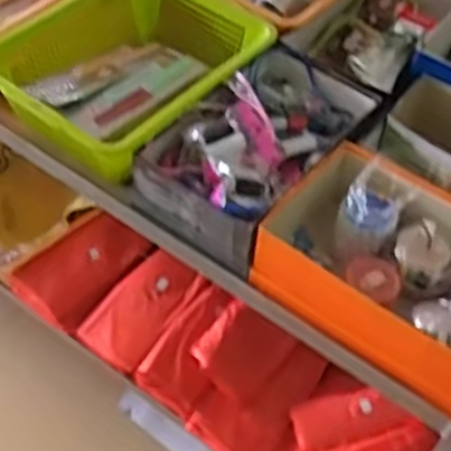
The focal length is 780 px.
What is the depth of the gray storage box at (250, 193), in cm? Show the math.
Opposite edges: (308, 62), (177, 233)
True span ≈ 30.3 cm
Span in the image = √((308 − 177)² + (233 − 62)²) = 215 px
Distance = focal length × true span / span in the image = 780 × 30.3 / 215 = 109.9 cm
